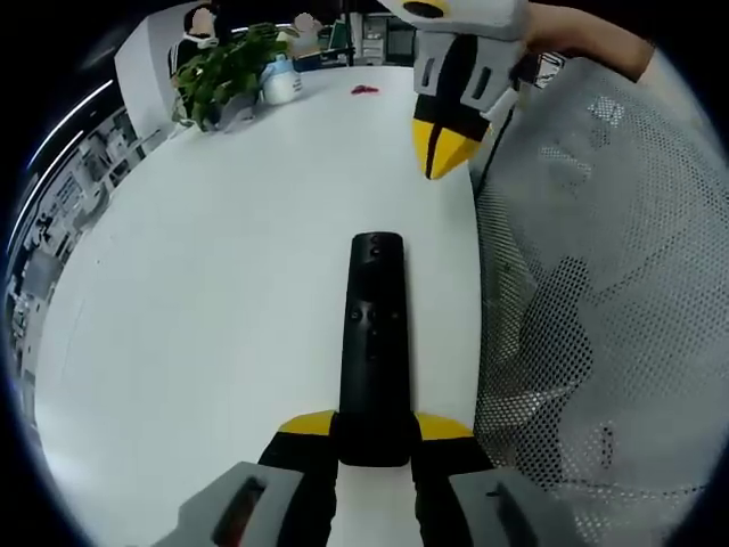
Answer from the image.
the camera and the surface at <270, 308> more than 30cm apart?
No

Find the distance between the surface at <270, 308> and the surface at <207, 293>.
Around 6.9cm, point to point.

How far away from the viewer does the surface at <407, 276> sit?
Roughly 17.3cm from the viewpoint.

